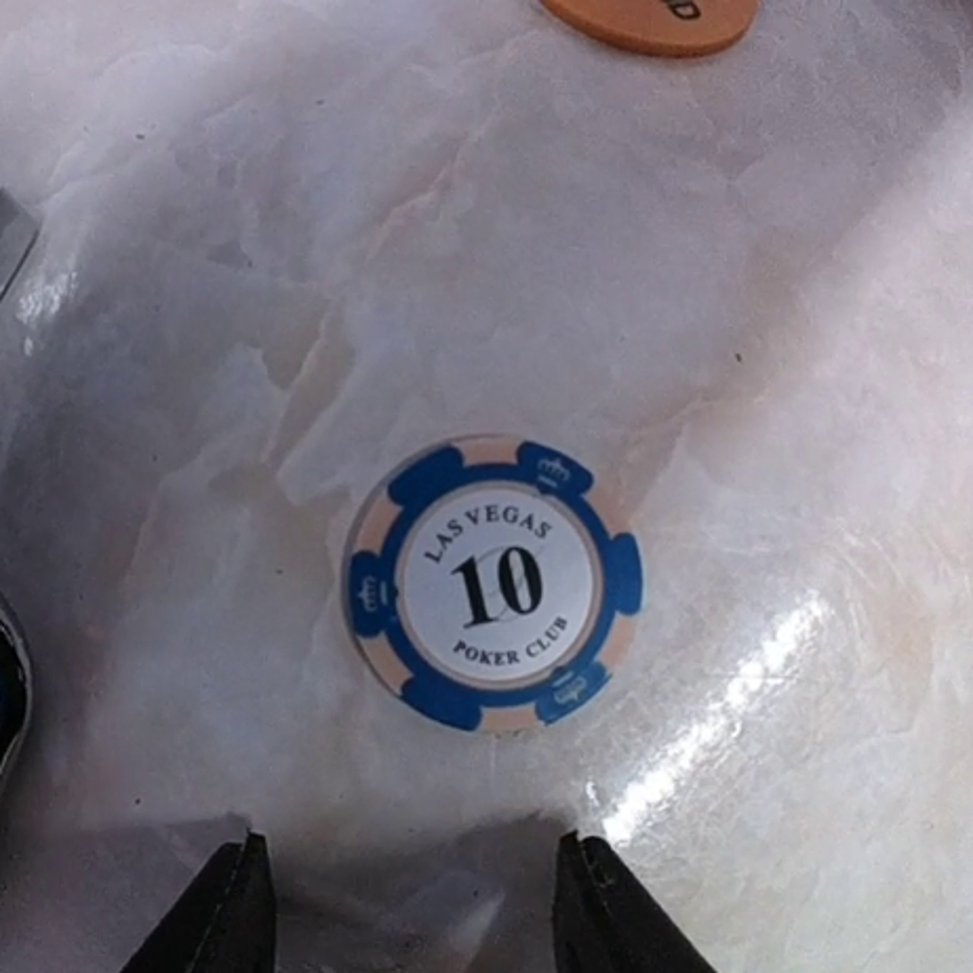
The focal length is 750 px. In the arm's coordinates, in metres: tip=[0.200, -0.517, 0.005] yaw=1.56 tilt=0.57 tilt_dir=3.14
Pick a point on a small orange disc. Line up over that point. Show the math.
Small orange disc: at (618, 30)
Spot straight below the gripper: (411, 867)
Gap right in the picture ≈ 0.039 m
Gap up in the picture ≈ 0.133 m
Picture right, in the arm's axes = (cos(yaw), sin(yaw)) = (cos(1.56), sin(1.56)) = (0.011, 1.000)
Picture up, in the arm's axes = (-sin(yaw), cos(yaw)) = (-1.000, 0.011)
Move = gap right × picture right + gap up × picture up = 0.039 × (0.011, 1.000) + 0.133 × (-1.000, 0.011) = (-0.133, 0.040) m
New position = tip + move = (0.200, -0.517) + (-0.133, 0.040) = (0.067, -0.477) m
Distance to move = √((-0.133)² + 0.040²) = 0.139 m
Lined up before moving (within 0.02 m)? 0.139 ≥ 0.02, so no
